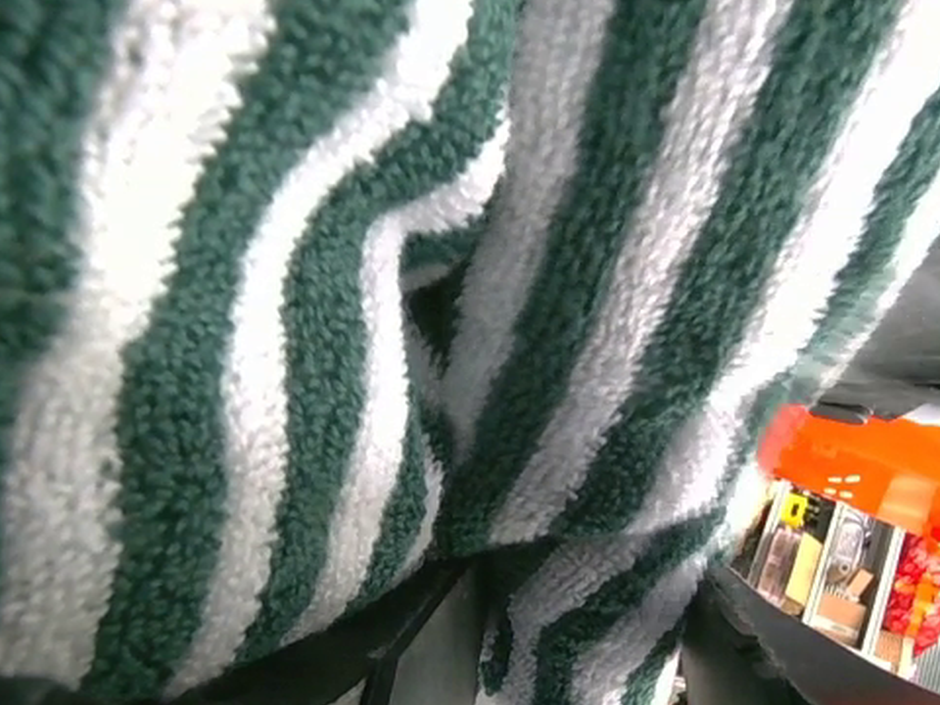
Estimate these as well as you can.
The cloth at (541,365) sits 2.6 inches from the gripper's fingertips.
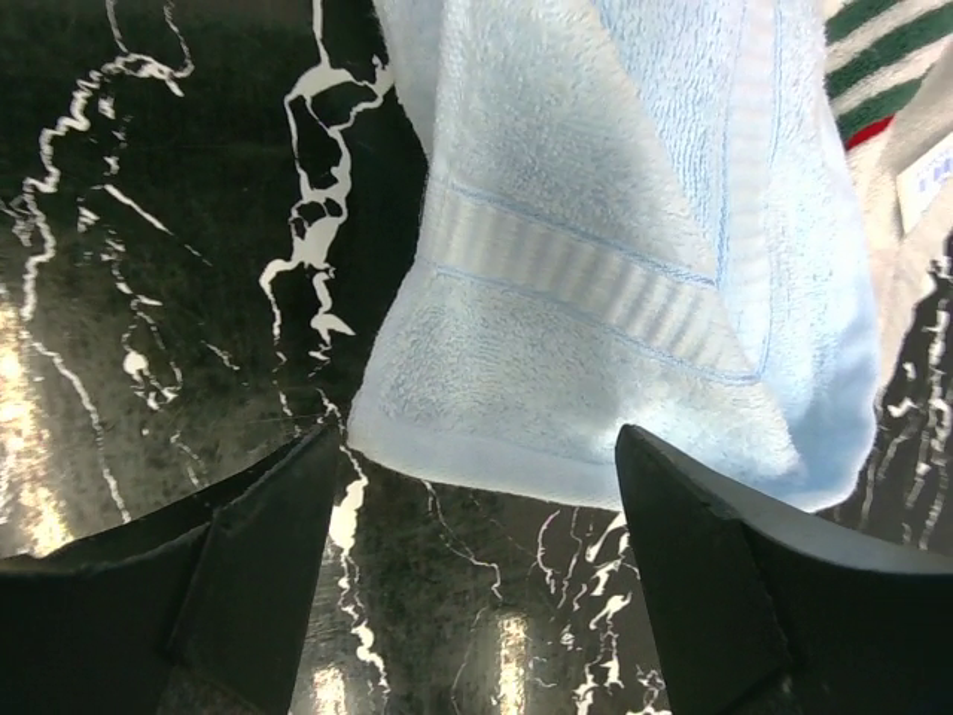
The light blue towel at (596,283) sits 1.9 inches from the gripper's fingertips.
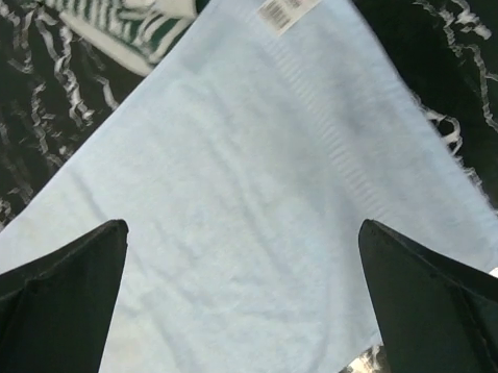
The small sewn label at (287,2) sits 10.2 inches from the gripper's fingertips.
